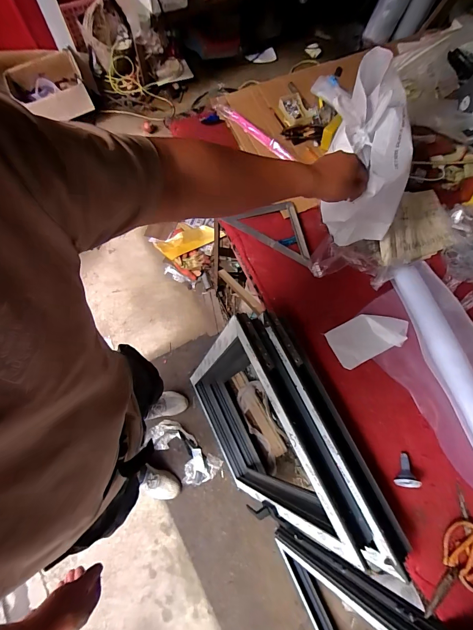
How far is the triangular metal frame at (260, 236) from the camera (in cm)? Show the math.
Edges: (222, 218), (311, 267)
Physical size ≈ 27.5 cm
Size in pixels = √((311 − 222)² + (267 − 218)²) = 102 px
Focal length ≈ 310 px
Distance from the camera = focal length × physical size / size in pixels = 310 × 27.5 / 102 = 83.6 cm
